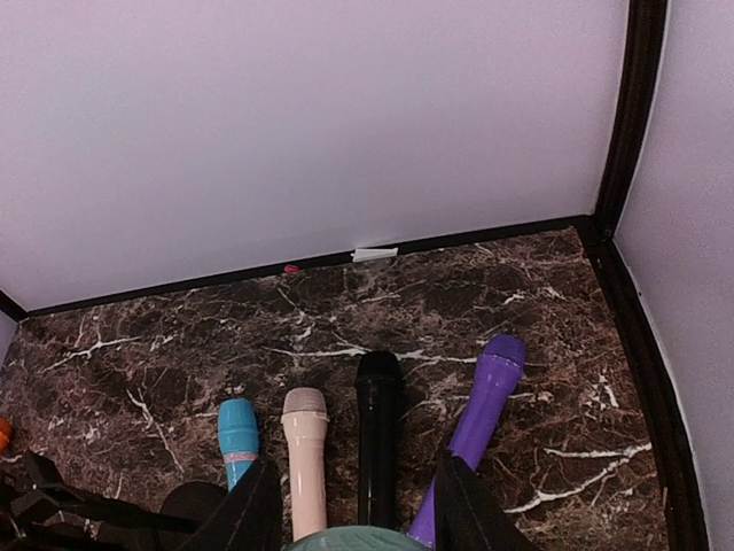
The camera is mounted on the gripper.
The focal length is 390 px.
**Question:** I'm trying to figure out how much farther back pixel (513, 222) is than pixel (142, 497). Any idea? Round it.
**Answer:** ~13 centimeters

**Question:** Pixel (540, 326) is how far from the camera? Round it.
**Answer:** ~40 centimeters

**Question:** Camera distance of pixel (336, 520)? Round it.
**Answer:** ~33 centimeters

